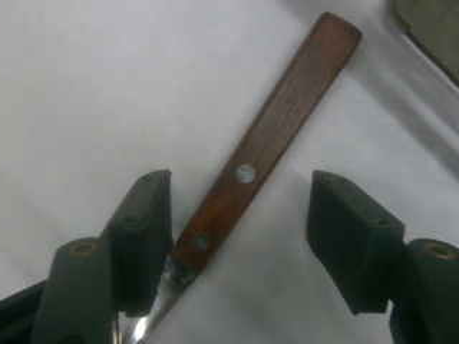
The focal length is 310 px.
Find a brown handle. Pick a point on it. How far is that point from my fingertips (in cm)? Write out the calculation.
Where the fingertips would meet: at (236, 190), depth ~ 11.2 cm
Brown handle: at (332, 42), depth ~ 10.2 cm
Forward = object depth - fingertip depth = 10.2 - 11.2 = -1.0 cm
Right of the fingertips ~ 3.1 cm
Down from the fingertips ~ -4.9 cm
Total distance = sqrt(forward**2 + right**2 + down**2) = sqrt((-1.0)**2 + 3.1**2 + (-4.9)**2) = 5.9 cm
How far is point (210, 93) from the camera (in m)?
0.114
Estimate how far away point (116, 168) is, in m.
0.114
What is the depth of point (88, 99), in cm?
11.4
